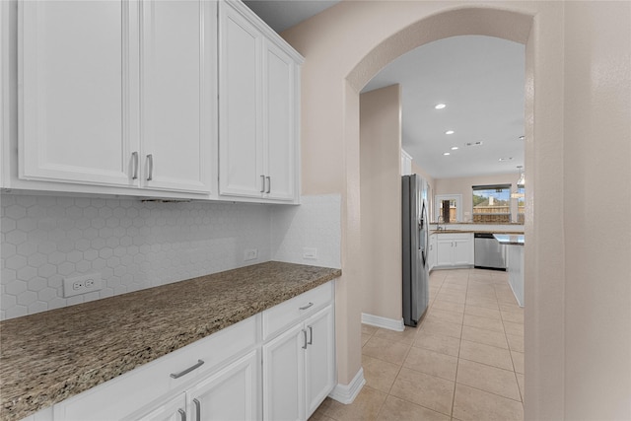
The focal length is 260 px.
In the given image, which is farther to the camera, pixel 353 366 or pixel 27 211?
pixel 353 366

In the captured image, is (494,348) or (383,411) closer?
(383,411)

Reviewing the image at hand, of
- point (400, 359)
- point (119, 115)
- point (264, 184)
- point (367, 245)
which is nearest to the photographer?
point (119, 115)

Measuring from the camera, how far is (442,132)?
465 cm

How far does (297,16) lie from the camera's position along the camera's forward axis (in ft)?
6.58

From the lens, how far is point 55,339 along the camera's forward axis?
816mm

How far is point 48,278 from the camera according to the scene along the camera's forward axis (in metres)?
1.07

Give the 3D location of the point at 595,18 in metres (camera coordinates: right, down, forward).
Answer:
(1.02, -0.70, 0.95)

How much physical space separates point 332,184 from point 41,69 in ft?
4.81

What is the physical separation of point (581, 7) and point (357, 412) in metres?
2.37

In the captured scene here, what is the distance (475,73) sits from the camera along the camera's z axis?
9.07ft

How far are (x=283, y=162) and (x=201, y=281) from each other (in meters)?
0.93

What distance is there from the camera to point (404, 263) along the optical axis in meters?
3.03

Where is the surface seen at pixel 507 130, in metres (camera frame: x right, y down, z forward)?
(3.34, -1.39, 4.57)

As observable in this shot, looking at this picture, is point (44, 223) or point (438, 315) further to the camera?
point (438, 315)

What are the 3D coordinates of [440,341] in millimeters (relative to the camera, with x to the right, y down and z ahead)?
(1260, 1325, 2646)

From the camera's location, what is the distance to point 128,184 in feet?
3.42

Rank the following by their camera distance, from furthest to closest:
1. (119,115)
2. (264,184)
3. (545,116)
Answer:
(264,184)
(545,116)
(119,115)

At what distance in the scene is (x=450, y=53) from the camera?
96.0 inches

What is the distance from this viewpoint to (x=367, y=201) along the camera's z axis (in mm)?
3162

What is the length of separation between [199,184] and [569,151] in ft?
5.60

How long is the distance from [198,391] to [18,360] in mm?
506

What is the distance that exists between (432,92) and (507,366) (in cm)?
292
